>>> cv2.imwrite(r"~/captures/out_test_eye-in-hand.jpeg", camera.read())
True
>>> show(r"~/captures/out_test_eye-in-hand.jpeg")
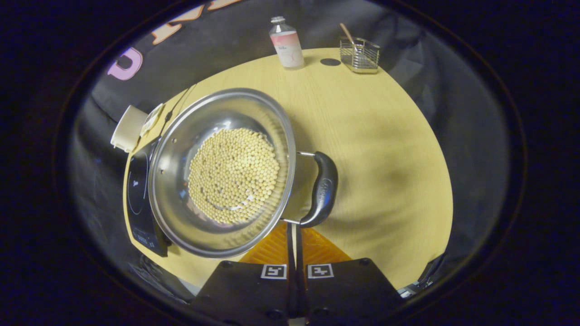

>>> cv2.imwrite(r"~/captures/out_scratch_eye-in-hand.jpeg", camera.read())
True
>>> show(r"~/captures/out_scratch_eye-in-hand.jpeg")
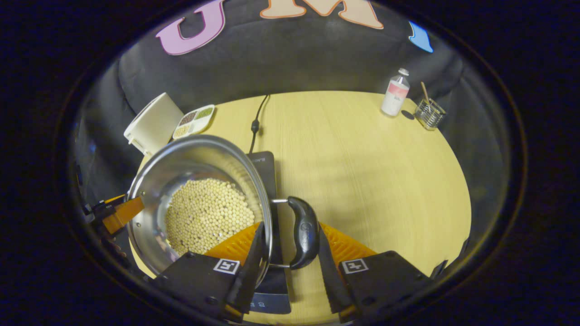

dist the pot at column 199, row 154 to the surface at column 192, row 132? About 0.270 m.
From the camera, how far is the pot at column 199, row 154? Around 0.191 m.
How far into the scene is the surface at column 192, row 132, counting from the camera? About 0.374 m from the camera.
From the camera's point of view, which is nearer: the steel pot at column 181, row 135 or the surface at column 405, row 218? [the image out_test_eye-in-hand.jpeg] The surface at column 405, row 218 sits closer.
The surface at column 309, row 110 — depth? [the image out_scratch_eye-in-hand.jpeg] The depth is 0.396 m.
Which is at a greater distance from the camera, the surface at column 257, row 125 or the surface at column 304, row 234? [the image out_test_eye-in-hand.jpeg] It's the surface at column 257, row 125.
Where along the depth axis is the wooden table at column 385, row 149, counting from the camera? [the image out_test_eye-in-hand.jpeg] 0.191 m from the camera.
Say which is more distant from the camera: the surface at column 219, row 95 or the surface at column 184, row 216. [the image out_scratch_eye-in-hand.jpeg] The surface at column 219, row 95 is more distant.
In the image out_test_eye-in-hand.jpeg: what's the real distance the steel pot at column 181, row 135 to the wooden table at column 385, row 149 It's about 0.370 m.
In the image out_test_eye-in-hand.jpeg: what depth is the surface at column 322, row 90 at I'd estimate 0.254 m.
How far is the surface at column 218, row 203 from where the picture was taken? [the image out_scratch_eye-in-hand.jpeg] I'd say 0.208 m.
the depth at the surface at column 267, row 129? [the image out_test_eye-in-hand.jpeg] Estimated at 0.207 m.
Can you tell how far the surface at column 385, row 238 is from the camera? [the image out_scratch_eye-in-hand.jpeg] The depth is 0.198 m.
